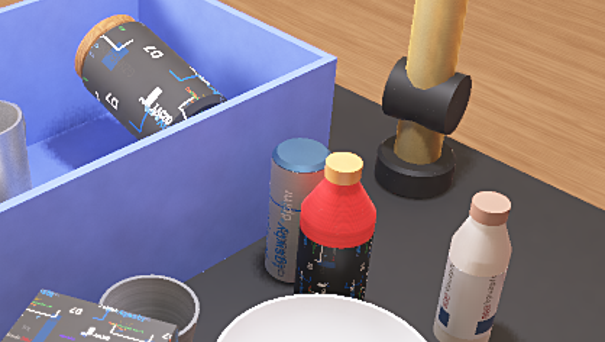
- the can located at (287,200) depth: 86.5 centimeters
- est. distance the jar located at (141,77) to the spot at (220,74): 14.0 centimeters
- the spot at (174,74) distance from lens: 93.5 centimeters
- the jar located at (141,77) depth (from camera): 93.4 centimeters
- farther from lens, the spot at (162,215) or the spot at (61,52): the spot at (61,52)
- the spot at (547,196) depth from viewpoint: 107.2 centimeters
